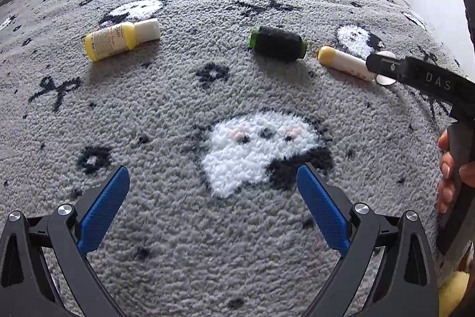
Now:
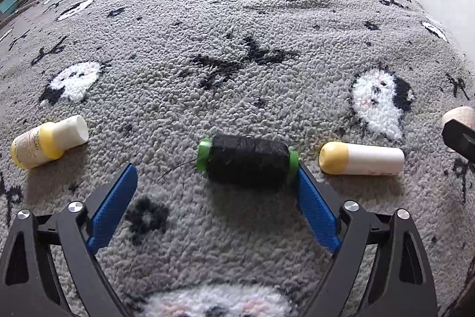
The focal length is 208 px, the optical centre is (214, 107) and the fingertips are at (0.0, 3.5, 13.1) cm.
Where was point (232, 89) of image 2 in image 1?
[262, 18]
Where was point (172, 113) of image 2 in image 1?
[225, 24]
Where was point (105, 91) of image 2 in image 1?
[170, 13]
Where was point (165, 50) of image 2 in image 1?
out of view
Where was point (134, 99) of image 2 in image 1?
[196, 17]
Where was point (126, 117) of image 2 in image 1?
[192, 25]
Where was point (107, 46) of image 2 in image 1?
out of view
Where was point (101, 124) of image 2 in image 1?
[171, 29]
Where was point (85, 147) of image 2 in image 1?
[158, 41]
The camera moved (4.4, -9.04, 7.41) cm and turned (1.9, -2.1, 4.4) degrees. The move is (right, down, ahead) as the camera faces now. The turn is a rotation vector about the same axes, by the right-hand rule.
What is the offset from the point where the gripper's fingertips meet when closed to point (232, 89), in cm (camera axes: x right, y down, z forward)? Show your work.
Match in image 1: (262, 18)
Lens distortion: too large to triangulate
Depth by eye ~ 15.8 cm
Right of the camera = (x - centre x) * depth / focal length = (232 - 214) * 15.8 / 208 = 1.4 cm
Down from the camera = (y - centre y) * depth / focal length = (89 - 107) * 15.8 / 208 = -1.4 cm
From the fingertips = (right, down, depth) - fingertips = (1.4, -1.4, 15.8) - (0.0, 3.5, 13.1) = (1.4, -4.9, 2.7) cm
Between the fingers? no
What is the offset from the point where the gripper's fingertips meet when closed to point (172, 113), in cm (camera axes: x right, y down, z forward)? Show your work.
Match in image 1: (225, 24)
Lens distortion: too large to triangulate
Depth by eye ~ 14.8 cm
Right of the camera = (x - centre x) * depth / focal length = (172 - 214) * 14.8 / 208 = -3.0 cm
Down from the camera = (y - centre y) * depth / focal length = (113 - 107) * 14.8 / 208 = 0.4 cm
From the fingertips = (right, down, depth) - fingertips = (-3.0, 0.4, 14.8) - (0.0, 3.5, 13.1) = (-3.0, -3.1, 1.7) cm
Between the fingers? no
